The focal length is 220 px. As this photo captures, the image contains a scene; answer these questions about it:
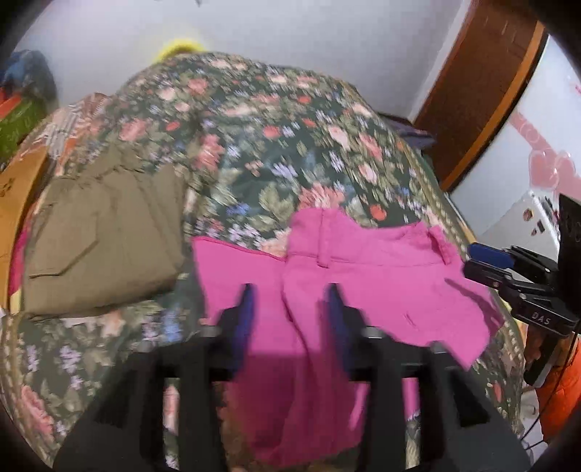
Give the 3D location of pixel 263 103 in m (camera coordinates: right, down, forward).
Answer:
(-0.050, -0.235, 0.348)

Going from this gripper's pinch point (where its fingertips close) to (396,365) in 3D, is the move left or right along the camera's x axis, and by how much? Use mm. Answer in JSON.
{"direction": "right", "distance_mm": 34}

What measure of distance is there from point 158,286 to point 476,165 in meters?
1.509

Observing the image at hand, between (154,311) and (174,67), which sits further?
(174,67)

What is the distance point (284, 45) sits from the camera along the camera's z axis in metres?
1.045

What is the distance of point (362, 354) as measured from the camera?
0.222ft

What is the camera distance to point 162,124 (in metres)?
0.319

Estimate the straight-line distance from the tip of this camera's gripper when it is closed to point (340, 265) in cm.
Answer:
3.6

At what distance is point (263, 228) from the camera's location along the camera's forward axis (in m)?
0.229

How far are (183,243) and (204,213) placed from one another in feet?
0.143

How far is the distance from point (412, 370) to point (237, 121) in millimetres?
320

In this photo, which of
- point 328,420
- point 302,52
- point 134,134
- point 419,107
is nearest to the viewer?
point 328,420

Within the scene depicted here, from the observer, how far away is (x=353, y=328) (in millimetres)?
78

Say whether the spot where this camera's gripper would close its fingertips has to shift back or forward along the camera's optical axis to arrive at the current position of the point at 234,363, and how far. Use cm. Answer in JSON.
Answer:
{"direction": "back", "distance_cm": 6.5}

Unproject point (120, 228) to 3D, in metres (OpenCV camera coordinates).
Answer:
(-0.165, -0.006, 0.169)

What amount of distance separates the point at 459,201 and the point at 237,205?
1.451 meters

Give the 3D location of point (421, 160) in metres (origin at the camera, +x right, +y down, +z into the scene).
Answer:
(0.276, -0.157, 0.398)

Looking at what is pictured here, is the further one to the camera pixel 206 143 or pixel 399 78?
pixel 399 78

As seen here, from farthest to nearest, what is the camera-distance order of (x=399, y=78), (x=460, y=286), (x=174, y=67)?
1. (x=399, y=78)
2. (x=174, y=67)
3. (x=460, y=286)

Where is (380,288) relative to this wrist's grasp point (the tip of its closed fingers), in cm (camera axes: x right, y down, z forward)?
(5.8, 0.0, 0.5)

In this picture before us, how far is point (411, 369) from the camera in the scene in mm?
60

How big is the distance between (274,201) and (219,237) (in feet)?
0.241

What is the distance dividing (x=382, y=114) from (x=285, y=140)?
6.849 ft

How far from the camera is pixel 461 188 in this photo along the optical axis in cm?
108.5

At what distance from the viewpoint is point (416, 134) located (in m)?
1.247

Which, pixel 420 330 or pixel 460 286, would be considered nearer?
pixel 420 330

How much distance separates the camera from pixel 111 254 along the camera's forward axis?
0.152 m
